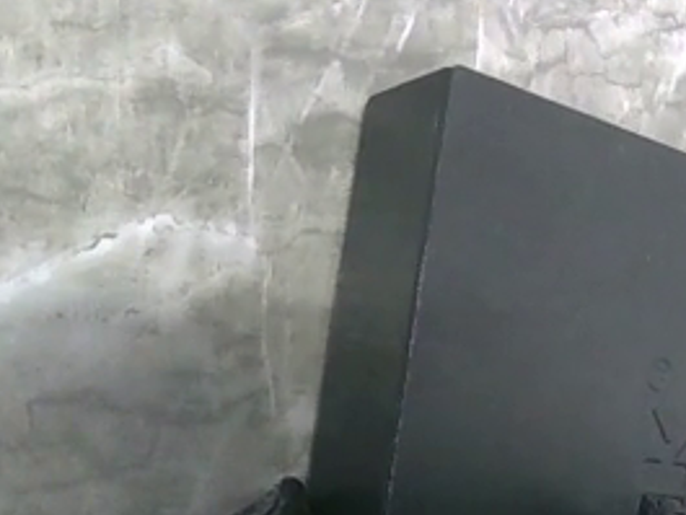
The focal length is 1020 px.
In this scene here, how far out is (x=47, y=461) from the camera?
5.47 inches

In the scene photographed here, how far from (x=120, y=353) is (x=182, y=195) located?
0.078ft

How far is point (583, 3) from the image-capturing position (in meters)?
0.182

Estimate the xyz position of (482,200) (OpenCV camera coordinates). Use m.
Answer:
(0.020, -0.008, 0.142)

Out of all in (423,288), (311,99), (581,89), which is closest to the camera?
(423,288)

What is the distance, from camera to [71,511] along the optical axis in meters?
0.140

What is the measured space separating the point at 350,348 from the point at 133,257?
3.2 centimetres

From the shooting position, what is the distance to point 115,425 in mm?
143

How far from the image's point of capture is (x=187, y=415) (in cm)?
14.7

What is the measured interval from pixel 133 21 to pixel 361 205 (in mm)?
40

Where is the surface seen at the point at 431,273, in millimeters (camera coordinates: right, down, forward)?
(12, 2, 137)

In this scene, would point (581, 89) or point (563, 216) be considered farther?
point (581, 89)

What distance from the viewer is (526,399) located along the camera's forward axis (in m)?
0.141

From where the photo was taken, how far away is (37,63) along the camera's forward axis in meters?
0.143

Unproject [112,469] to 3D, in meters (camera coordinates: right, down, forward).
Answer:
(-0.031, 0.029, 0.142)

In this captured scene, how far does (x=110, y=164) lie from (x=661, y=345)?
3.32 inches

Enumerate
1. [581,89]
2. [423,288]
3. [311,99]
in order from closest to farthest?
[423,288] < [311,99] < [581,89]

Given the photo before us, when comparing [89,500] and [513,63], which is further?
[513,63]

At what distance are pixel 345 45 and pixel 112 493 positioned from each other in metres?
0.075

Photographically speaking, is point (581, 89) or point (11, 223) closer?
point (11, 223)

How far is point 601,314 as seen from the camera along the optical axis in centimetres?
14.8

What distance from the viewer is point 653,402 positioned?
0.151 metres
